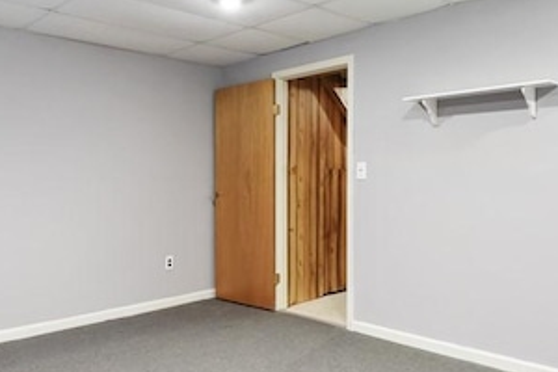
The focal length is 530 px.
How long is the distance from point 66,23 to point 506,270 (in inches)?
134

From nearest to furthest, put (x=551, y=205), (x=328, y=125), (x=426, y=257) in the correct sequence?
(x=551, y=205) < (x=426, y=257) < (x=328, y=125)

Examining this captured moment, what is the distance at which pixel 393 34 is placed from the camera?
3917mm

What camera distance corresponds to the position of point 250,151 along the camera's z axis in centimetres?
489

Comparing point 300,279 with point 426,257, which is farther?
point 300,279

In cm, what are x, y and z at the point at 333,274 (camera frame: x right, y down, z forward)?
(56, 93, 546)

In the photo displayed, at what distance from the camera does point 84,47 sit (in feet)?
14.1

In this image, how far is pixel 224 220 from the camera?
513cm

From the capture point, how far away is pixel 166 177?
4.84 m

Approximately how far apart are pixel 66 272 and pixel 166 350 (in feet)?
3.83

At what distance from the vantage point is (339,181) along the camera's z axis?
555cm

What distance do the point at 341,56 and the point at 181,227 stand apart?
6.90ft

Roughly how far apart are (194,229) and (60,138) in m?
1.52

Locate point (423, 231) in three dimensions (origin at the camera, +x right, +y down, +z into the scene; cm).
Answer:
(100, 33, 372)

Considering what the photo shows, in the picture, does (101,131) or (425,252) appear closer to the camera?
(425,252)

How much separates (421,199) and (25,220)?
2.92m

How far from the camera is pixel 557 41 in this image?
315 cm

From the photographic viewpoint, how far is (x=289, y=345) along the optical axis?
3.73m

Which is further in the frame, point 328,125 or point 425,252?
point 328,125

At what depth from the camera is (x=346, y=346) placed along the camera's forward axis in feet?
12.2

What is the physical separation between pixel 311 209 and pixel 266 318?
1.23 meters

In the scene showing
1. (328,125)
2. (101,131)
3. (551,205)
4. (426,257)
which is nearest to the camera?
(551,205)

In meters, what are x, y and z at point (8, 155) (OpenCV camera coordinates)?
(-2.00, -0.22, 3.84)
